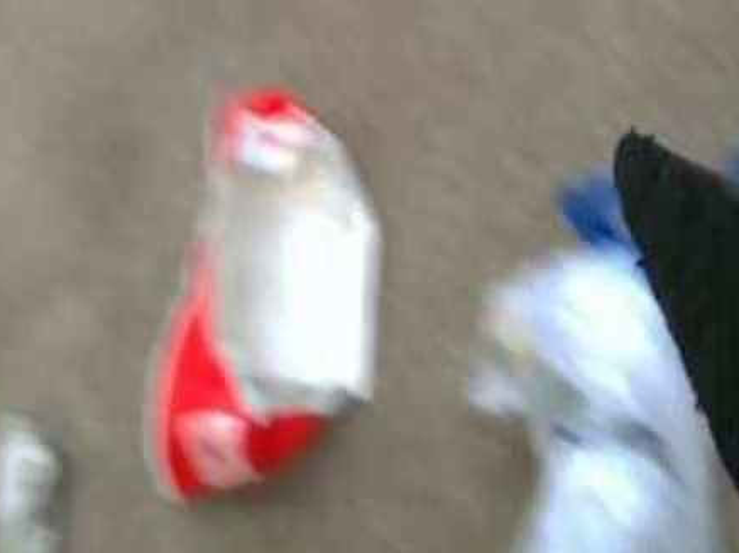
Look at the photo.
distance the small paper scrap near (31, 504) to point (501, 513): 0.268 m
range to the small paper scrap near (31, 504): 0.445 m
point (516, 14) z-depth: 0.374 m
